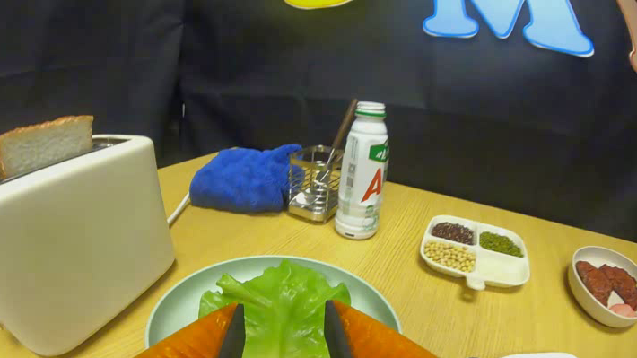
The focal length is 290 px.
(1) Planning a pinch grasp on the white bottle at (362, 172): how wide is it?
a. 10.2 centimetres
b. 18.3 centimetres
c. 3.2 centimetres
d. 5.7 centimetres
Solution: d
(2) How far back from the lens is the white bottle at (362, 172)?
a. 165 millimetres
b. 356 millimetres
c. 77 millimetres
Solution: b
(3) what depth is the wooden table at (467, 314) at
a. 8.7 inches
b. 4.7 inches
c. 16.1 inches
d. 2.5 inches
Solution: a
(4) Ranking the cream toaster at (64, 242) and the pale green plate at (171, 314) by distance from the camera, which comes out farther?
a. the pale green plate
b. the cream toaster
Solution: a
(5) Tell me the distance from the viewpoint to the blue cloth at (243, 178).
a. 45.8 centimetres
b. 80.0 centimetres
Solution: a
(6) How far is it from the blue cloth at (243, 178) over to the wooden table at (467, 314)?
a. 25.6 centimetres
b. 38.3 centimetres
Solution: b
